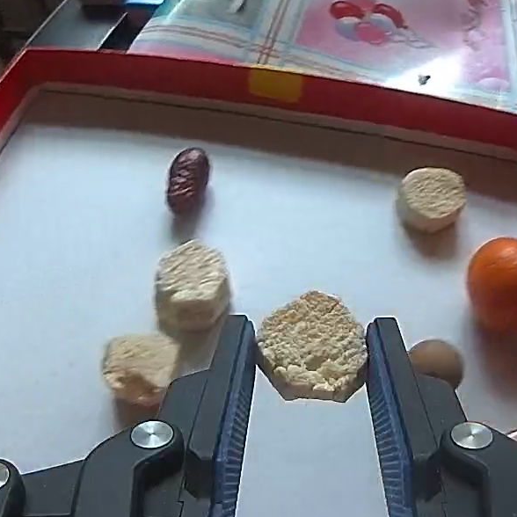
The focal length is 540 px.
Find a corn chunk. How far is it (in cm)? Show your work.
Position in the image: (312, 359)
Edge pixels: (258, 346), (366, 346)
Apparent size = 366 − 258 = 108 px
Physical size ≈ 2.3 cm
Depth = focal length × physical size / apparent size = 540 × 2.3 / 108 = 11.5 cm
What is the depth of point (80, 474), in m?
0.067
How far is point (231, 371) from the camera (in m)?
0.097
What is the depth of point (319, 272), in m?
0.208
